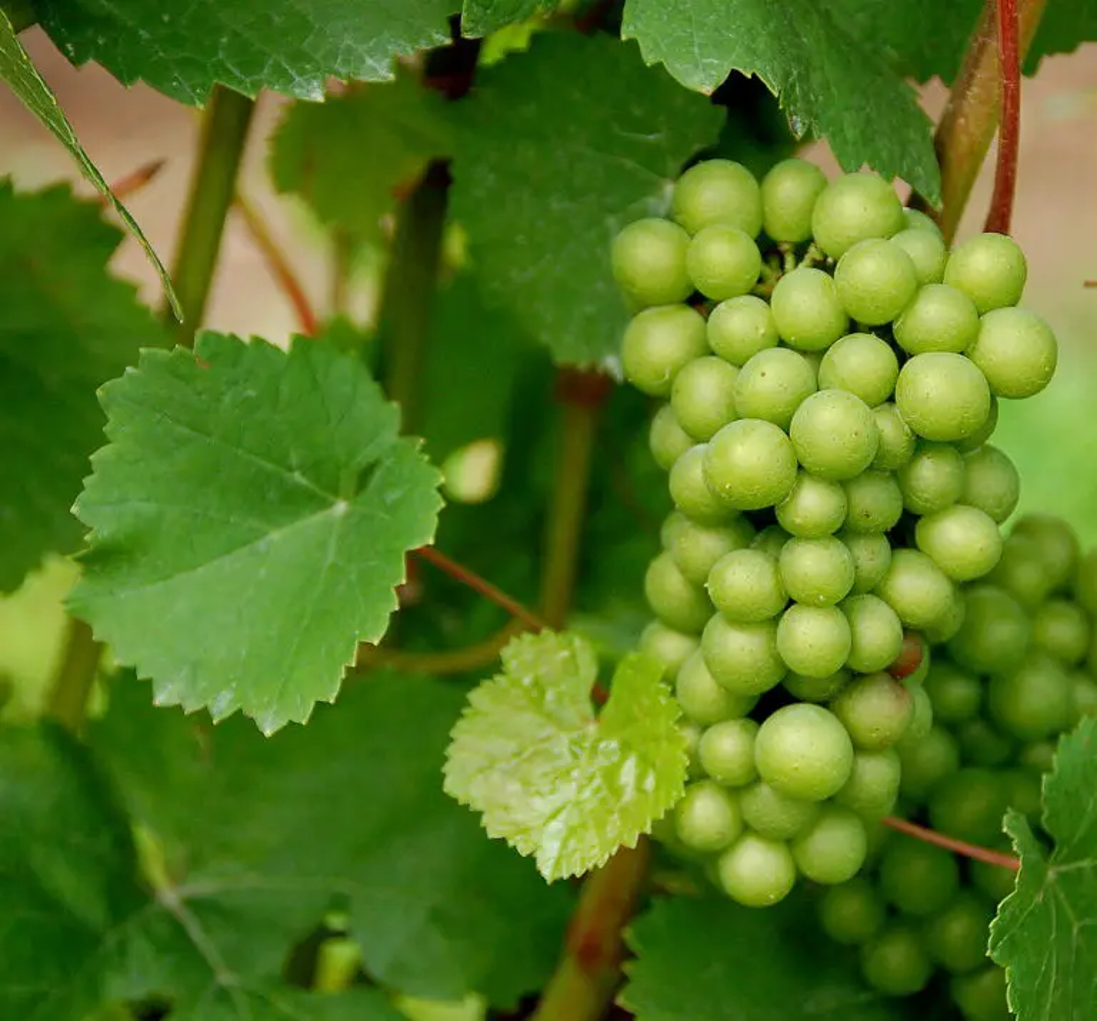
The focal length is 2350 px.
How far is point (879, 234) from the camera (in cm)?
34.3
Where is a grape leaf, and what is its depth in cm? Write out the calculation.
Position in the image: (336, 841)
Edges: (96, 730), (559, 940)
Size in the image = √((559 − 96)² + (940 − 730)²) = 508 px
True size ≈ 9.4 cm
Distance from the camera = focal length × true size / size in the image = 2350 × 9.4 / 508 = 43.5 cm
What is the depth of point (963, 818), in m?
0.37
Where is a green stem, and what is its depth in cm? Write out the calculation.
Position in the image: (412, 289)
Edges: (406, 431), (432, 163)
Size in the image = √((432 − 406)² + (431 − 163)²) = 269 px
True size ≈ 5.2 cm
Distance from the camera = focal length × true size / size in the image = 2350 × 5.2 / 269 = 45.4 cm
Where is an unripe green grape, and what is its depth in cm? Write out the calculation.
Position in the image: (803, 751)
Edges: (764, 721), (844, 783)
Size in the image = √((844 − 764)² + (783 − 721)²) = 101 px
True size ≈ 1.4 cm
Distance from the camera = focal length × true size / size in the image = 2350 × 1.4 / 101 = 32.6 cm
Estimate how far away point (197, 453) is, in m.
0.37
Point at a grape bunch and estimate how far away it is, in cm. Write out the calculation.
Position in the image: (813, 490)
Edges: (784, 896), (836, 182)
Size in the image = √((836 − 784)² + (896 − 182)²) = 716 px
True size ≈ 10.4 cm
Distance from the camera = focal length × true size / size in the image = 2350 × 10.4 / 716 = 34.1 cm
